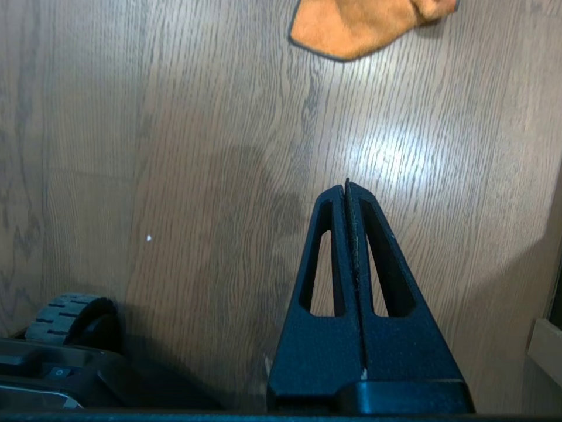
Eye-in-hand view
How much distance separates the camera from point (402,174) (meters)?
0.518 m
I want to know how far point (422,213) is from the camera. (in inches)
20.5 in
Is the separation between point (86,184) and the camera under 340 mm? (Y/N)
N
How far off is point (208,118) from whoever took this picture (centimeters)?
54.0 cm
